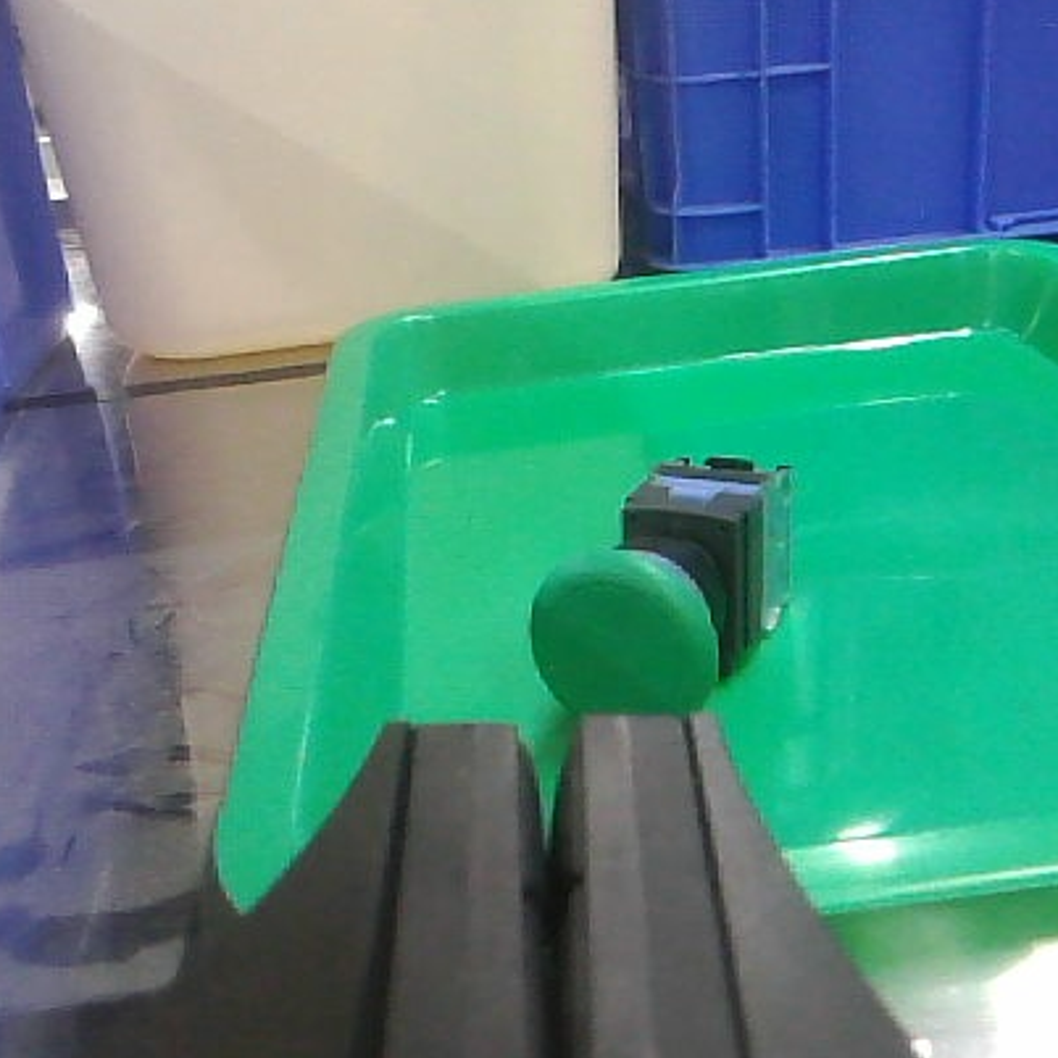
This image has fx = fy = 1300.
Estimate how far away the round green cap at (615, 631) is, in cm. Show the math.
True span ~ 3.6 cm
Edge pixels: (532, 631), (714, 631)
Span in pixels = 714 - 532 = 182 px
Distance from the camera = focal length * true span / span in pixels = 1300 * 3.6 / 182 = 25.7 cm
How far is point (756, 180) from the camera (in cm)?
55.9
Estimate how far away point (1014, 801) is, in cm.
23.7
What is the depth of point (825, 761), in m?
0.252
